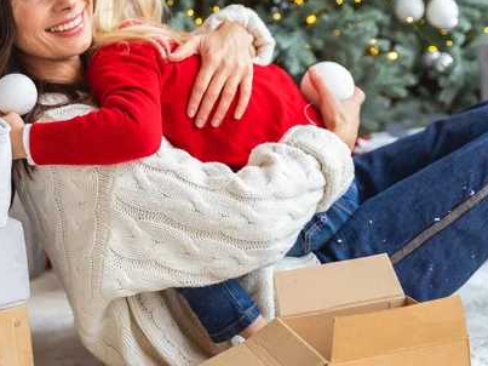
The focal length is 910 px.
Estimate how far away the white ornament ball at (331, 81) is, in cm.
156.2
